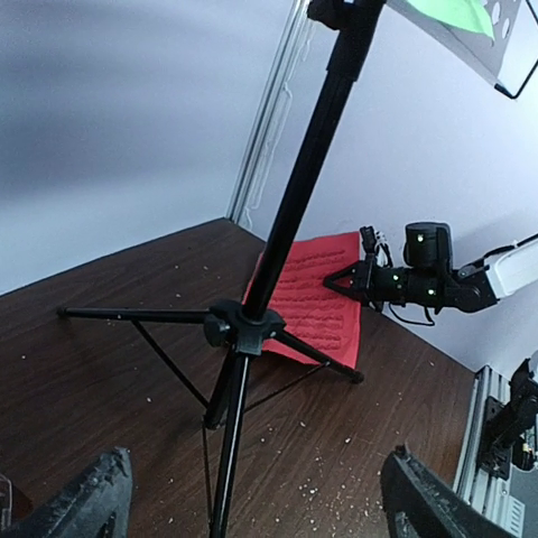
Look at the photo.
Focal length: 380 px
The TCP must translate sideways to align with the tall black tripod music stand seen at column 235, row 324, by 1.8 cm to the left.
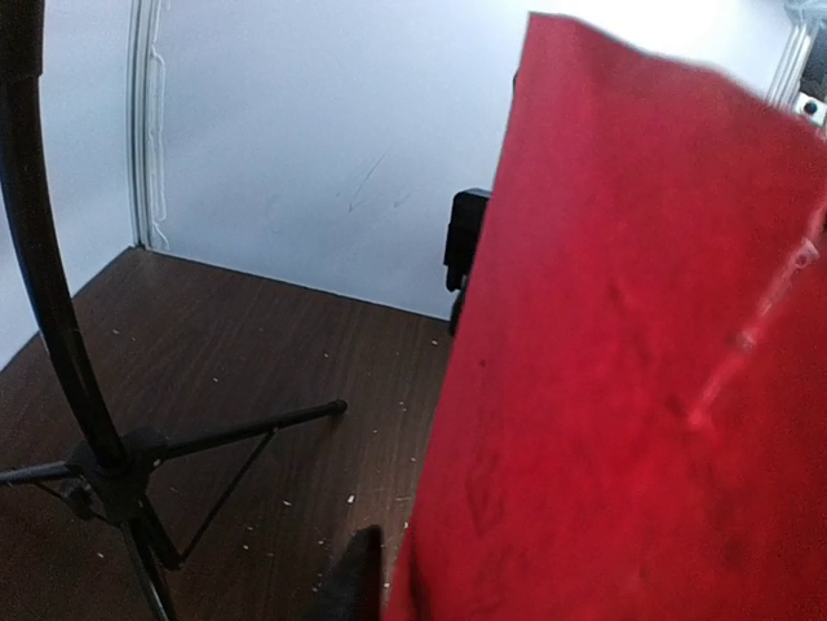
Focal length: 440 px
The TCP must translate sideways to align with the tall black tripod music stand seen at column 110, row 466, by 18.1 cm to the left.
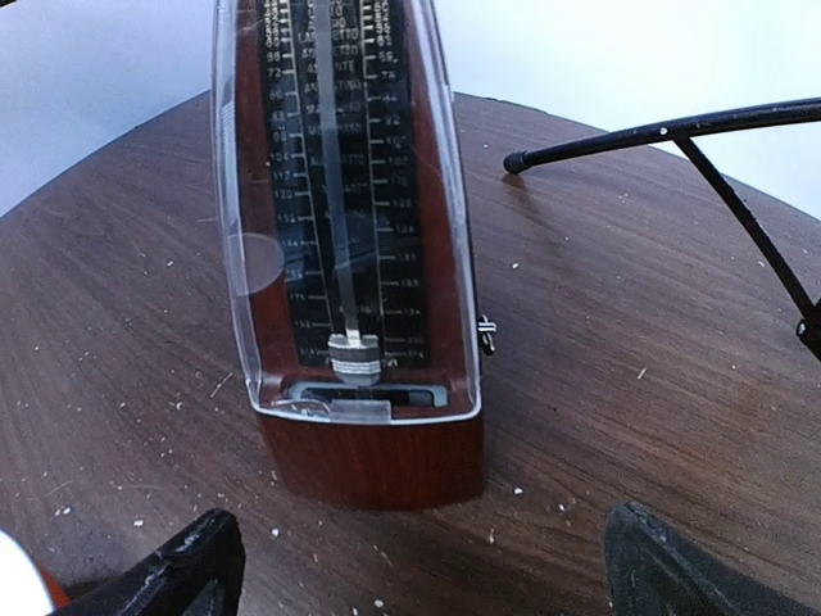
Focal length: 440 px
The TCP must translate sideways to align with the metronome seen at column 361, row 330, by 1.8 cm to the left.
